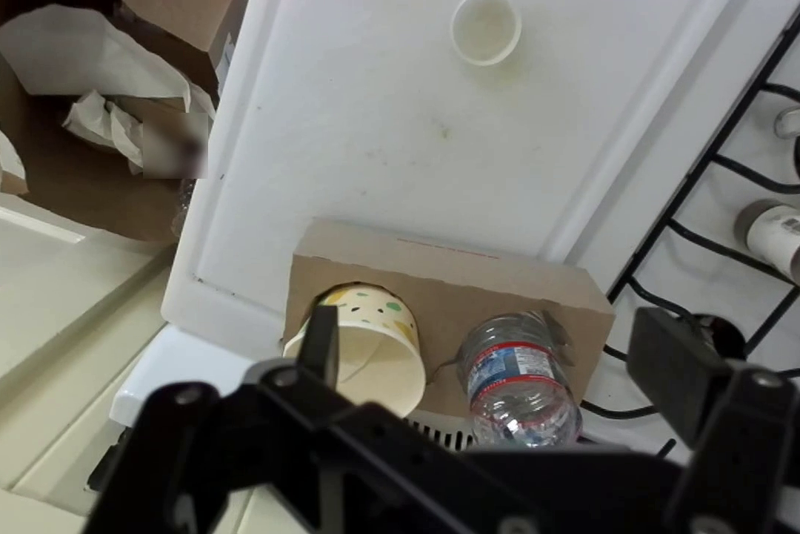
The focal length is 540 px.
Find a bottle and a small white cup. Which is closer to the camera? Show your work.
Bottle: at (520, 377), depth ≈ 31.0 cm
Small white cup: at (486, 30), depth ≈ 35.4 cm
Comparison: 31.0 < 35.4
Closer to the camera: bottle
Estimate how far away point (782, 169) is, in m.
0.441
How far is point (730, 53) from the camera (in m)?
0.387
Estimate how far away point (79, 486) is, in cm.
41.4
